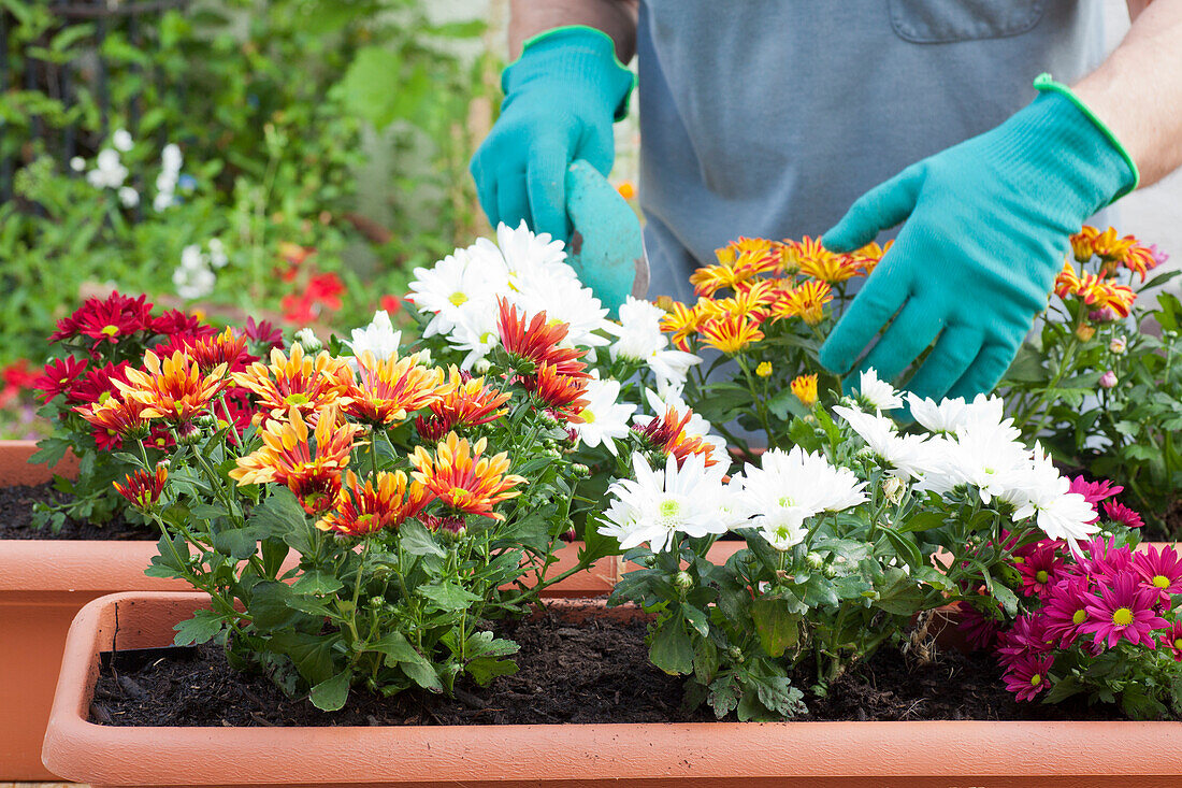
> Tell which is farther away: the glove cuff located at (574, 66) or the hand trowel located at (604, 238).
The glove cuff.
> Tell which is farther away: the teal gardening glove located at (974, 245) or the white chrysanthemum flower located at (794, 493).
The teal gardening glove.
> Tell which is farther away: point (575, 204) or point (912, 473).
Point (575, 204).
> what is distance between the hand trowel located at (604, 238) and the teal gardening glove located at (974, 245)
22.8 cm.
